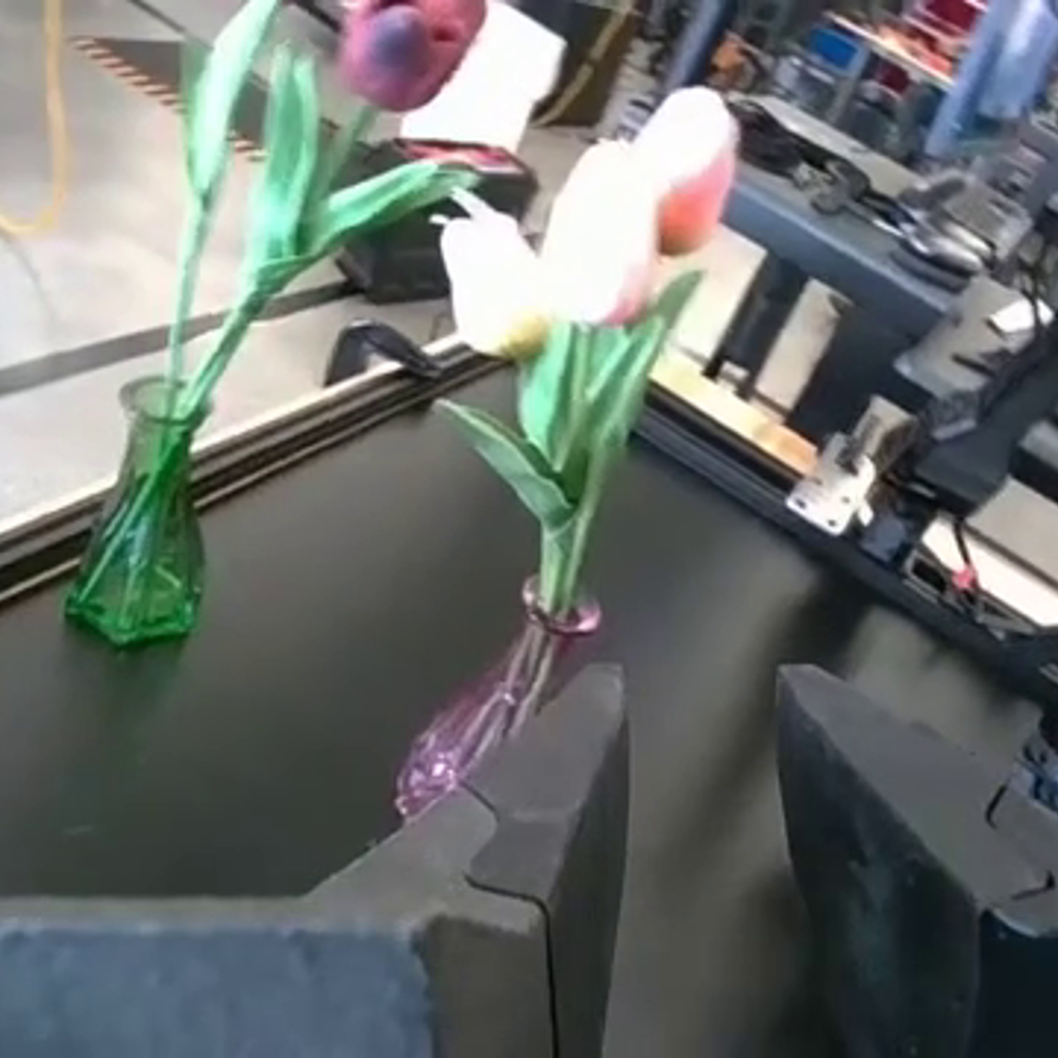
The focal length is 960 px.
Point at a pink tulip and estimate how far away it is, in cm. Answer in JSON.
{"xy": [686, 136], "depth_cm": 27.2}
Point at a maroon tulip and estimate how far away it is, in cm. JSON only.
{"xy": [418, 69], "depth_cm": 31.3}
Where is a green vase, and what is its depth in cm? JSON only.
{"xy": [136, 589], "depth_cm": 45.8}
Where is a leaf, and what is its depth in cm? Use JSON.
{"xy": [504, 451], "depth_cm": 28.5}
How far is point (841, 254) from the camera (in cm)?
105.1
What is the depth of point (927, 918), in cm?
6.7
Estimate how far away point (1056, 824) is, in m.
0.068
